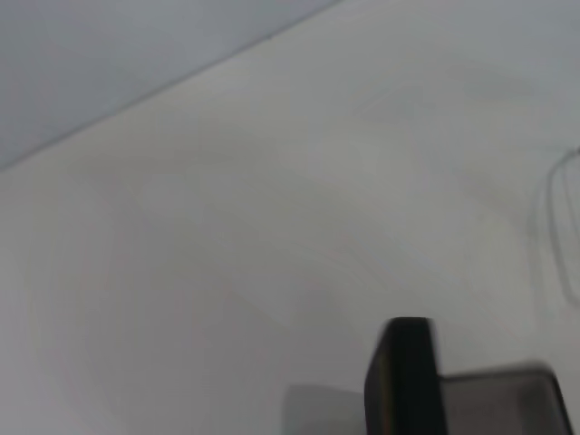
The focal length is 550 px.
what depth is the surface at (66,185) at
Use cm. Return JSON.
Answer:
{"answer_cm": 40.1}
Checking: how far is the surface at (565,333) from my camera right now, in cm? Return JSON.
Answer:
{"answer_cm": 34.7}
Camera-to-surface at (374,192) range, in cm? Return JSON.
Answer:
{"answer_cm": 39.4}
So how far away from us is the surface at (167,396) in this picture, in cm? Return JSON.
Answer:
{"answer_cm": 32.9}
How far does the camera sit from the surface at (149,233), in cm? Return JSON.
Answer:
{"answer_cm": 38.3}
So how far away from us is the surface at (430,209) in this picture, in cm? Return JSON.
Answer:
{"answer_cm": 38.7}
